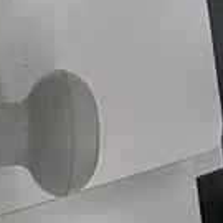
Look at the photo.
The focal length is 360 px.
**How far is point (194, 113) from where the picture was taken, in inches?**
16.7 inches.

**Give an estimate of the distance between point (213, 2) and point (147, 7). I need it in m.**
Straight line: 1.847 metres.

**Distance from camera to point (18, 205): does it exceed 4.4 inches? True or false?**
true

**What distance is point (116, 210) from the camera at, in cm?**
37.7 centimetres, roughly.

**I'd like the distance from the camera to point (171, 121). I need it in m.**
The depth is 0.390 metres.

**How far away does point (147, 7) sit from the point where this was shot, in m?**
It's roughly 0.381 metres from the lens.

